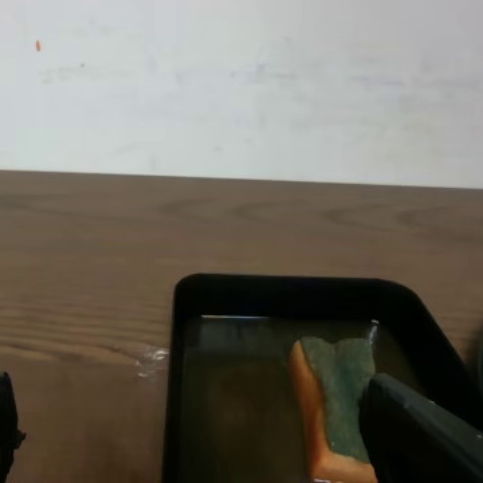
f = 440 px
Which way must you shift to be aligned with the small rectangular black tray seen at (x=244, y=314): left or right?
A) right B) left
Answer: A
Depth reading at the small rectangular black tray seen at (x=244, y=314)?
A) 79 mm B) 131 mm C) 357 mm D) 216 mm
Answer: C
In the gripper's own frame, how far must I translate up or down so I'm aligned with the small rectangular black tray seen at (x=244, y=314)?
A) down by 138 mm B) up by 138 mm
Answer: A
